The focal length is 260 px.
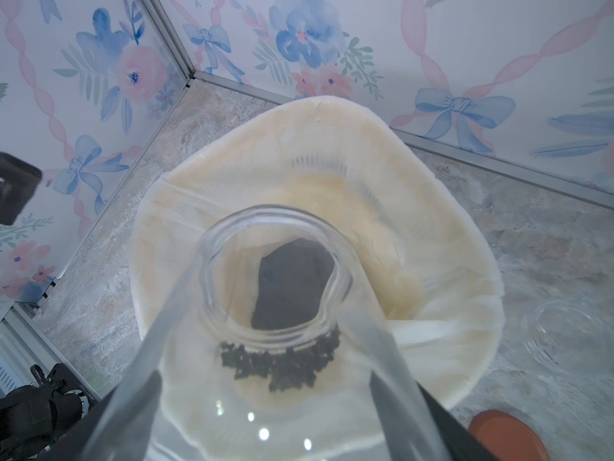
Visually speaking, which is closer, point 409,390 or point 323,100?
point 409,390

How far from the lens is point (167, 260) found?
238 millimetres

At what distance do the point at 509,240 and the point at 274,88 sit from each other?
0.58 m

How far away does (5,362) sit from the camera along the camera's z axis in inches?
18.92

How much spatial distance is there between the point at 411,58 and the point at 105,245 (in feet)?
2.38

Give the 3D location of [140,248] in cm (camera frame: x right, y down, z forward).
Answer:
(-15.0, 1.5, 21.3)

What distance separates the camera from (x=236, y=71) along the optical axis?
2.167 feet

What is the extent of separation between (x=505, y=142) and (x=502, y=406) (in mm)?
403

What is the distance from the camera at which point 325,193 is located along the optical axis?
0.36 m

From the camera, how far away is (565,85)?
0.41 m

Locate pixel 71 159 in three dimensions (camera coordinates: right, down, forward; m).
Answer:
(-0.555, -0.156, 0.538)

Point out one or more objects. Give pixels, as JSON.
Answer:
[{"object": "bin", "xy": [291, 287]}]

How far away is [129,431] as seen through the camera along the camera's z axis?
0.235 feet

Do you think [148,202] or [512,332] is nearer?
[148,202]

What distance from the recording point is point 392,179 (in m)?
0.24

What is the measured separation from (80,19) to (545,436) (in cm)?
103.0

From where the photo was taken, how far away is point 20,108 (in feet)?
1.39

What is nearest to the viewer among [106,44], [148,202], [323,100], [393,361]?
[393,361]
